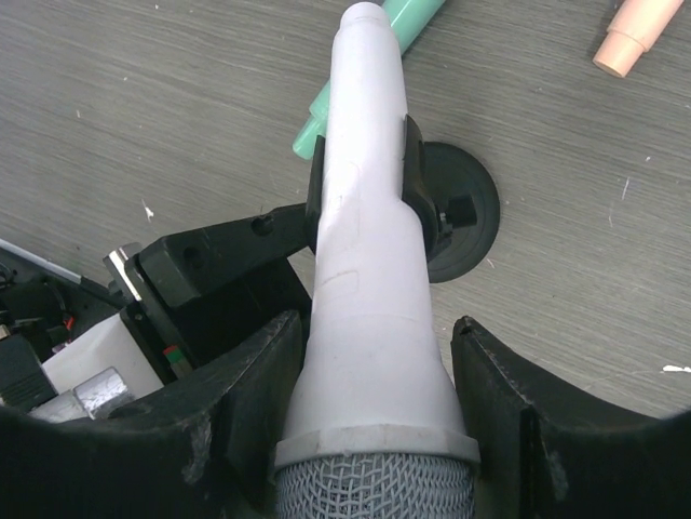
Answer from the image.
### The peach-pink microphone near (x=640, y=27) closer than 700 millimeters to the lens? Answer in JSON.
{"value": true}

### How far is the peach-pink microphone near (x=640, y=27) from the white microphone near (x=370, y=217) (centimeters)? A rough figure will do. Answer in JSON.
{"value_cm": 26}

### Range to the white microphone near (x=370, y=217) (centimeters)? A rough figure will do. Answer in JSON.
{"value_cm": 13}

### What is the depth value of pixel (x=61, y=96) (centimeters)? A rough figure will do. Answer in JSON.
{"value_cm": 47}

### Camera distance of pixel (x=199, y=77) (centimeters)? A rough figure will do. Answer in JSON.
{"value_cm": 42}

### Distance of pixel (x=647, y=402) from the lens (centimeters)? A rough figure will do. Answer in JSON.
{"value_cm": 35}

